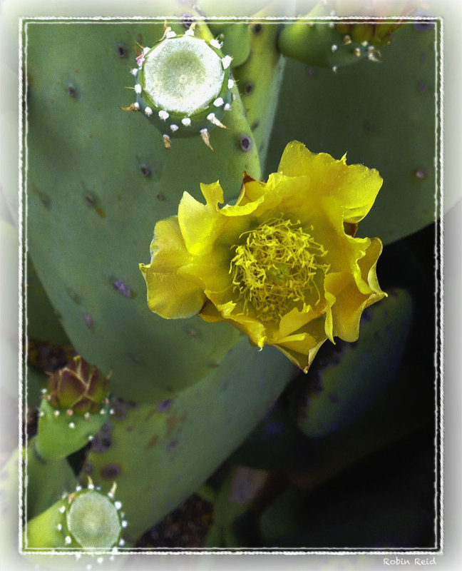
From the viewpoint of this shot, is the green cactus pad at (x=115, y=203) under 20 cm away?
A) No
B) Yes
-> A
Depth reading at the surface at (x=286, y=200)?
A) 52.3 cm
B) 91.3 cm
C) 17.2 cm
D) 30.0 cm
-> D
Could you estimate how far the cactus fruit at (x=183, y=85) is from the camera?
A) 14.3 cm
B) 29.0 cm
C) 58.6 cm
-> B
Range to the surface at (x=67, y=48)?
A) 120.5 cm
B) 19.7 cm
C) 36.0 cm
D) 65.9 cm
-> C
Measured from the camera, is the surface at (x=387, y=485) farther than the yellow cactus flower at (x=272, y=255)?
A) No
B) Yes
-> B
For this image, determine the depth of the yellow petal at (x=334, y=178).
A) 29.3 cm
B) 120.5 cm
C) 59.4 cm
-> A
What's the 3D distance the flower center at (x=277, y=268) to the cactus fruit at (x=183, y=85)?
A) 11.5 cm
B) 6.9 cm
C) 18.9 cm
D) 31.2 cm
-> B
